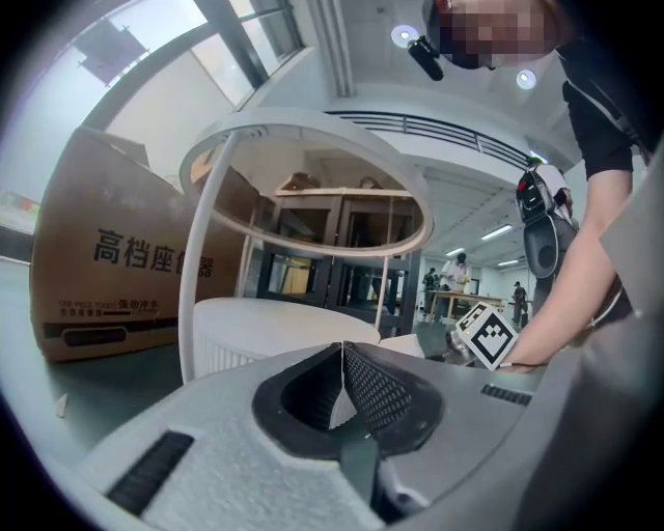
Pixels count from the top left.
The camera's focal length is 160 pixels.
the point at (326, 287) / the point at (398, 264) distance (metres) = 0.34
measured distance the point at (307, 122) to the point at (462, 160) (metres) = 3.11
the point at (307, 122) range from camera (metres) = 0.11
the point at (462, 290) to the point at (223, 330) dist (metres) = 3.22
